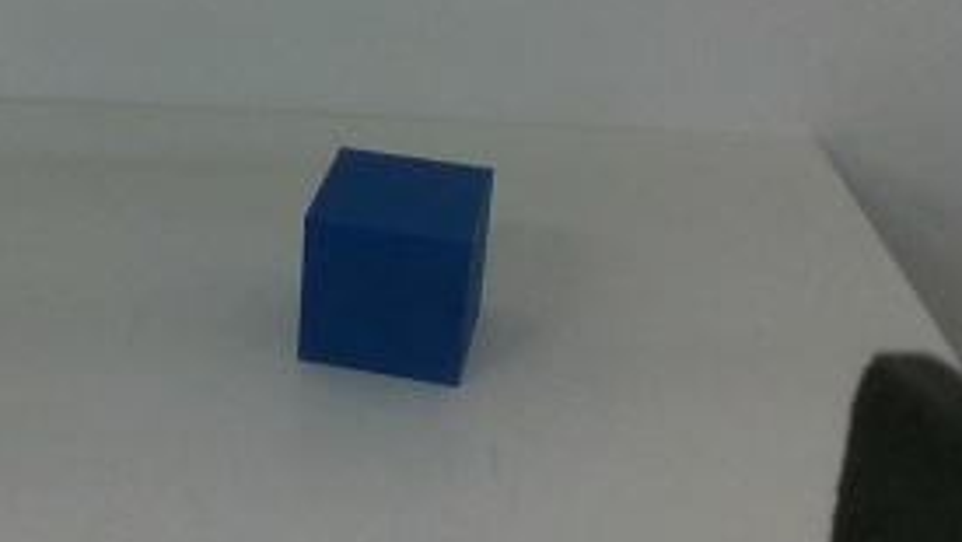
* **the blue cube located at column 400, row 208 aperture needed:** 0.052 meters.
* **the blue cube located at column 400, row 208 camera distance:** 0.470 meters.
